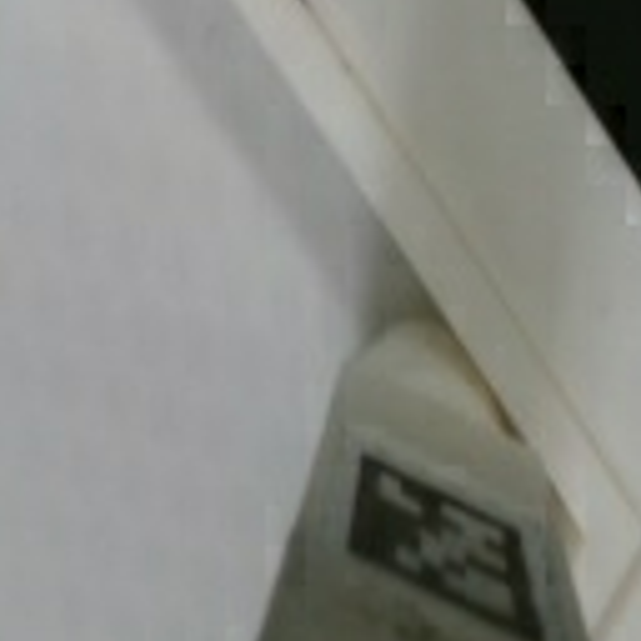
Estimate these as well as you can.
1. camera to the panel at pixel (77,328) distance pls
16.0 centimeters.
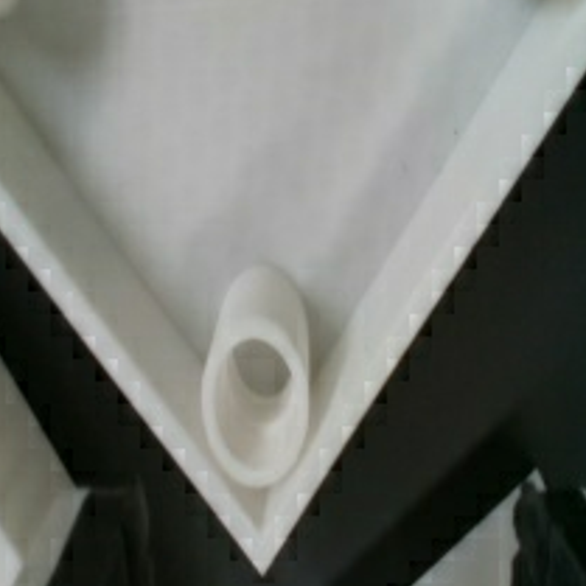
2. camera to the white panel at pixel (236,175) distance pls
14.0 centimeters.
